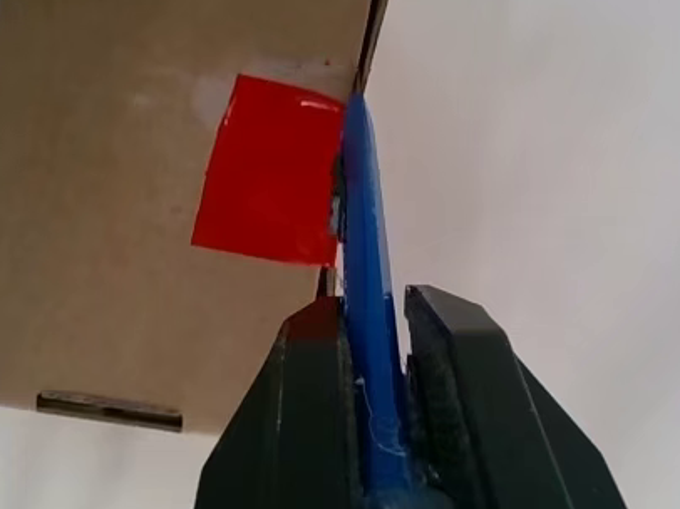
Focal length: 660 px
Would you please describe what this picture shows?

A dark gripper holds a thin blue object at the edge of a brown, cardboard-like surface with a red patch on it, against a pale background.

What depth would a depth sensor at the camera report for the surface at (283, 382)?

3 inches

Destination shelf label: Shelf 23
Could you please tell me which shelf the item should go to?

Shelf 23

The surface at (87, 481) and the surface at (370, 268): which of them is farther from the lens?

The surface at (87, 481)

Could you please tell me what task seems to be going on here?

Possibly cutting open a box

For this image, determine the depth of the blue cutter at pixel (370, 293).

3 inches

